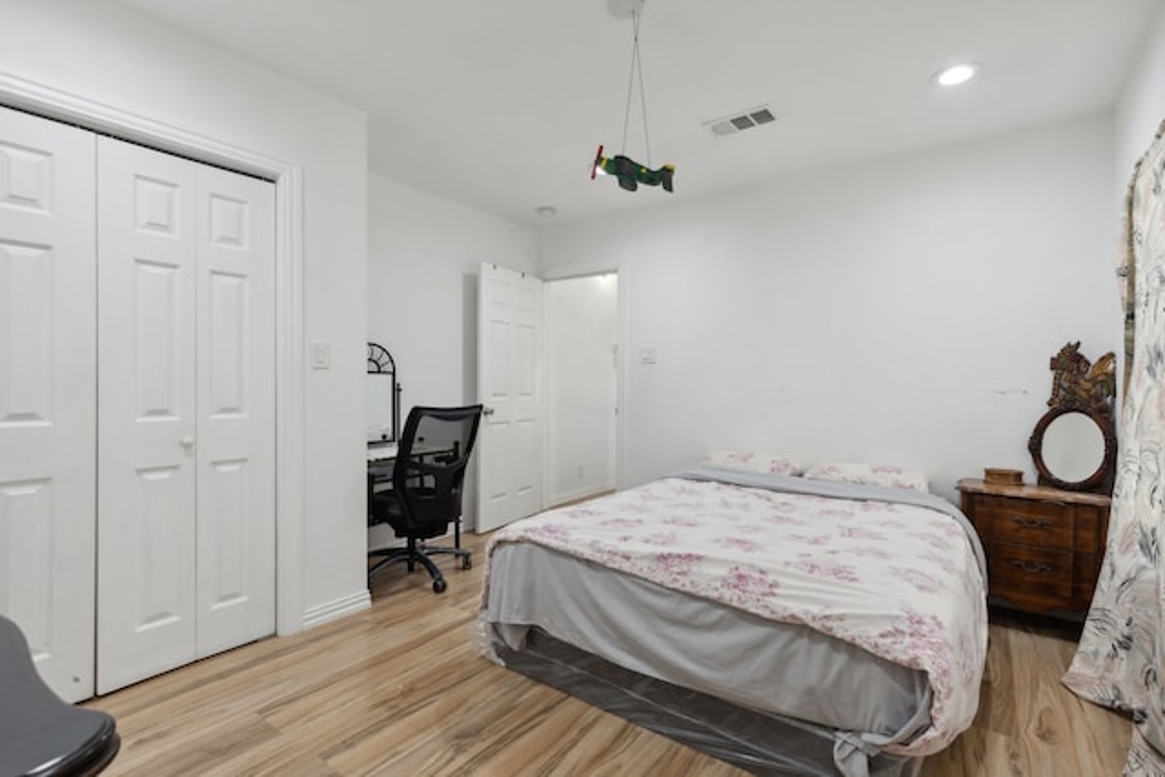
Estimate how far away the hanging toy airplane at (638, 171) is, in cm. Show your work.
Endpoints: (592, 162), (673, 185)
Actual size ≈ 34.2 cm
Size in pixels = √((673 − 592)² + (185 − 162)²) = 84 px
Focal length ≈ 560 px
Distance = focal length × actual size / size in pixels = 560 × 34.2 / 84 = 228.0 cm
